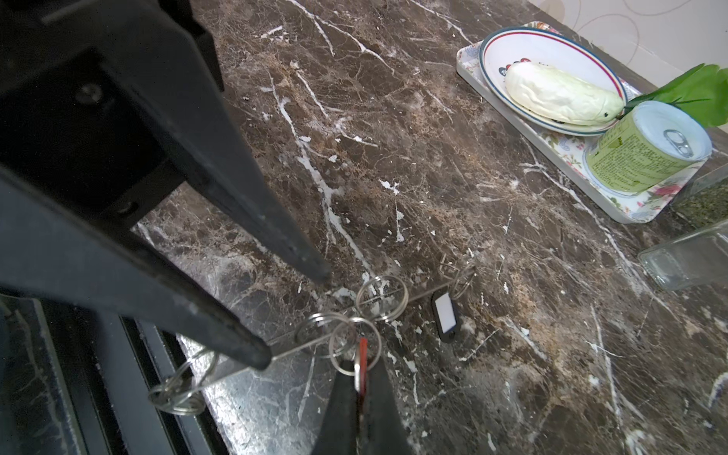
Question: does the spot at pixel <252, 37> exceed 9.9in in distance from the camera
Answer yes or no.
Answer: yes

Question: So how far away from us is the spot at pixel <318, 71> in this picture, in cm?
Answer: 33.5cm.

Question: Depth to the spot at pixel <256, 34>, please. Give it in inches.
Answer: 13.8in.

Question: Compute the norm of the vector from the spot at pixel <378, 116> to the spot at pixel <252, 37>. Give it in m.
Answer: Estimated: 0.207m.

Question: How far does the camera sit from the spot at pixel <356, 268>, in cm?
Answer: About 23.2cm.

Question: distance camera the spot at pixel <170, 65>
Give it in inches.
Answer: Approximately 2.6in.

